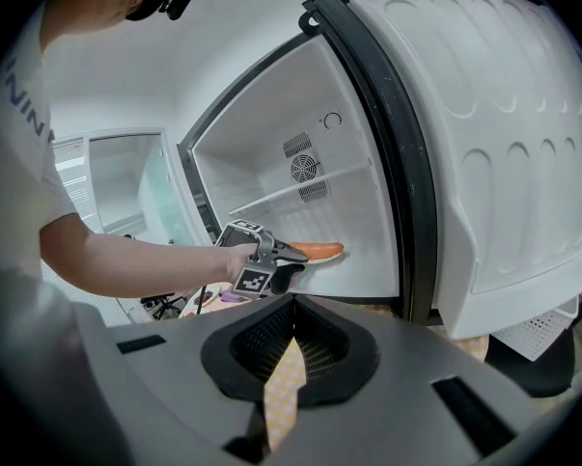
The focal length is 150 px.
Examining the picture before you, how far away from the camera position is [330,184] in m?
0.355

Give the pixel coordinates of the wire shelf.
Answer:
[340,173]

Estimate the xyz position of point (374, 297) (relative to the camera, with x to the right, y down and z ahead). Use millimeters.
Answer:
(135, 105, 205)

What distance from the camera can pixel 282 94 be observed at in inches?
7.83

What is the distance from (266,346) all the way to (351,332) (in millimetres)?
51

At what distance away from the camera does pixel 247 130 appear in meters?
0.285

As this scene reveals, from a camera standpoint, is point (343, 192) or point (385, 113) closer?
point (385, 113)

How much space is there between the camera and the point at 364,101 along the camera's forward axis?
4.47 inches

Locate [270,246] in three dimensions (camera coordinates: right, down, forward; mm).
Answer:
(-37, 25, 265)

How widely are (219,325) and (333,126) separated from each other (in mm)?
397

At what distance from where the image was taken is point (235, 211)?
344 millimetres

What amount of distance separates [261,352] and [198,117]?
5.851 ft

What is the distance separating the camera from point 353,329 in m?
0.061

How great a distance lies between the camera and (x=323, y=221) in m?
0.404

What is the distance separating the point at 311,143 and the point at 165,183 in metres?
1.824

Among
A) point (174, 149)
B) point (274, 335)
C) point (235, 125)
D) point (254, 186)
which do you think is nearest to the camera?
point (274, 335)

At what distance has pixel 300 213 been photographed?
16.93 inches

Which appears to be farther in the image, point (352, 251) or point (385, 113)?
point (352, 251)
